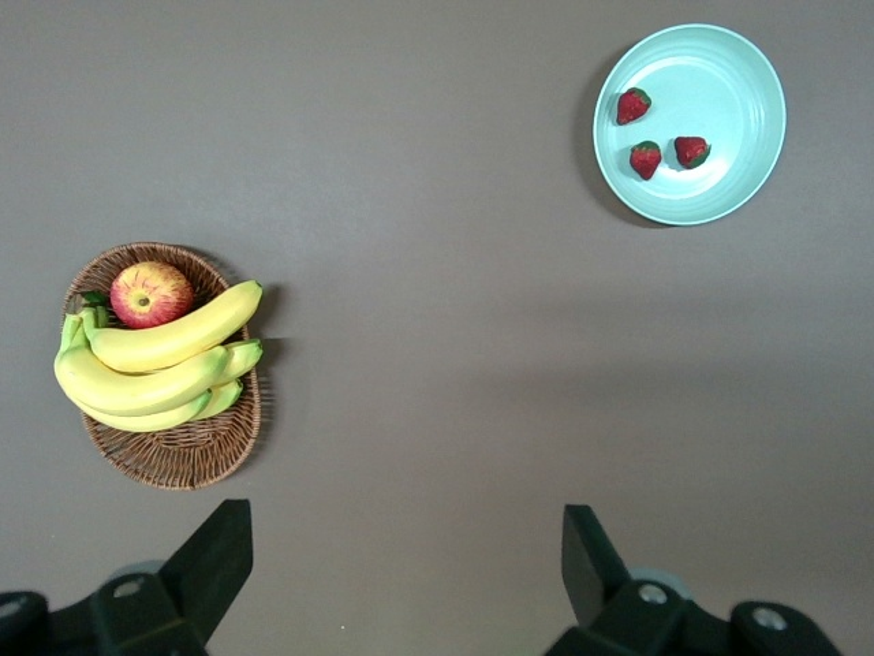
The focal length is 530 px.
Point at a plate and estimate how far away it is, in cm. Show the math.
Position in the image: (712, 85)
Endpoints: (617, 196), (761, 52)
Size in pixels = sqrt((761 - 617)**2 + (196 - 52)**2) = 204 px
True size ~ 19.7 cm
Distance from the camera = focal length * true size / size in pixels = 530 * 19.7 / 204 = 51.2 cm
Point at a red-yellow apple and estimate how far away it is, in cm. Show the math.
Position in the image: (150, 294)
Endpoints: (140, 262), (160, 323)
Size in pixels = sqrt((160 - 140)**2 + (323 - 262)**2) = 64 px
True size ~ 6.4 cm
Distance from the camera = focal length * true size / size in pixels = 530 * 6.4 / 64 = 53.0 cm
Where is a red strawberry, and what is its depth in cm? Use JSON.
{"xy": [635, 103], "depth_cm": 53.1}
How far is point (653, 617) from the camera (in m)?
0.10
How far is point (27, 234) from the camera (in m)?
0.58
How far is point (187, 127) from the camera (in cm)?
56.5
